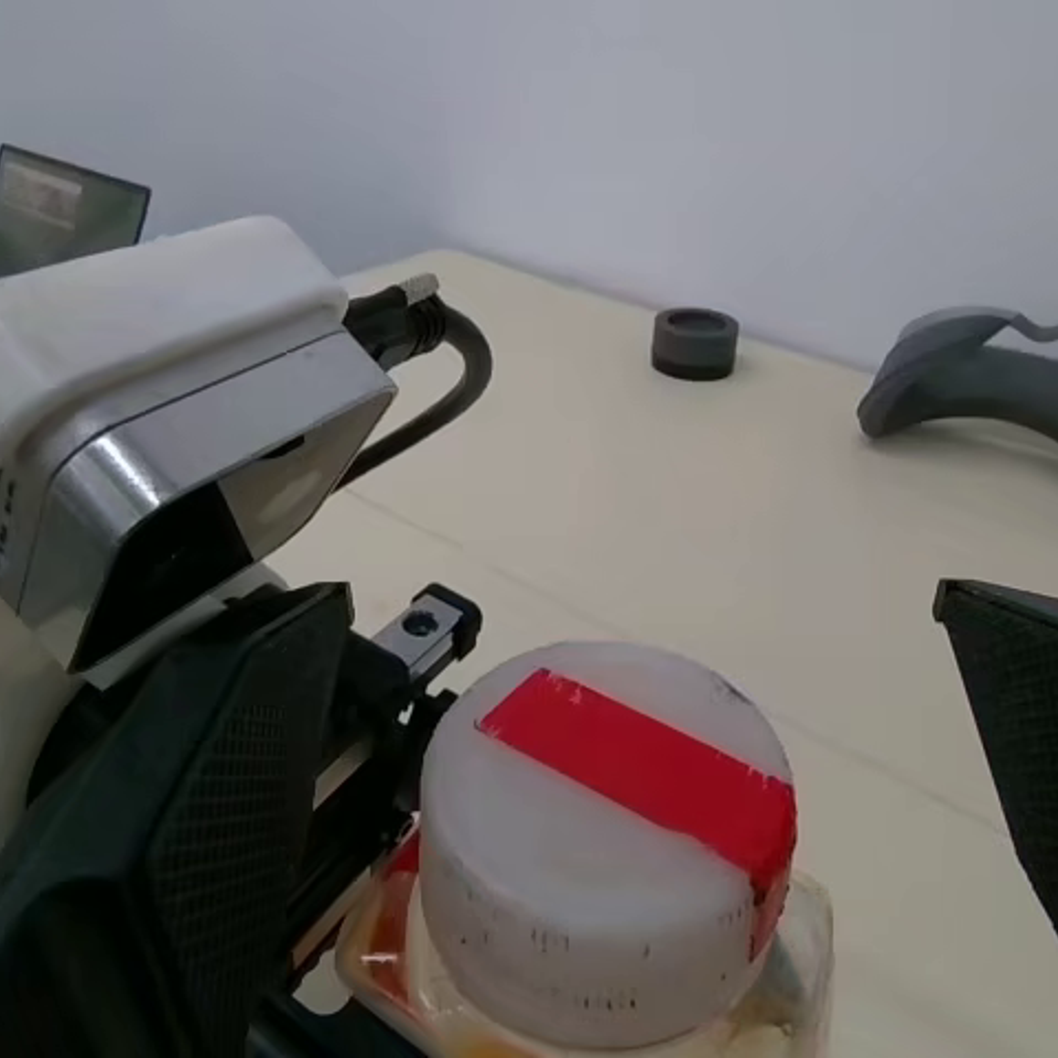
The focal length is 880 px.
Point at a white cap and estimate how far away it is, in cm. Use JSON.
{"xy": [600, 920], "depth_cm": 8.0}
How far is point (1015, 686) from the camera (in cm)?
8.6
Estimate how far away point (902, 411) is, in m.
0.549
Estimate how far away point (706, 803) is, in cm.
9.0
